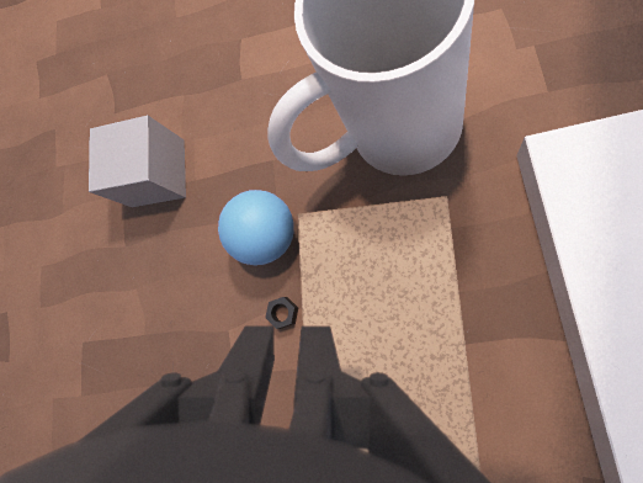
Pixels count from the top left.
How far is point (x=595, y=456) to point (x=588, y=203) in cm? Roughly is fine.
The segment joining point (x=595, y=456) and point (x=588, y=203) has a length of 12 cm.

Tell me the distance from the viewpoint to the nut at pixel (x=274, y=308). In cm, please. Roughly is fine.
In this image, the depth of the nut at pixel (x=274, y=308) is roughly 27 cm.

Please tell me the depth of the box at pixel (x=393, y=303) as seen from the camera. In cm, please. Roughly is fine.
The distance between the lens and the box at pixel (x=393, y=303) is 21 cm.

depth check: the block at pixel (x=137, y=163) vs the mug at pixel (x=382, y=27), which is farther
Of the block at pixel (x=137, y=163) and the mug at pixel (x=382, y=27), the camera is farther from the block.

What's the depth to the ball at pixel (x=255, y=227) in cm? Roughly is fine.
The ball at pixel (x=255, y=227) is at a depth of 24 cm.

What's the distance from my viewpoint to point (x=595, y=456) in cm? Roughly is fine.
Relative to the camera, point (x=595, y=456) sits at a depth of 22 cm.

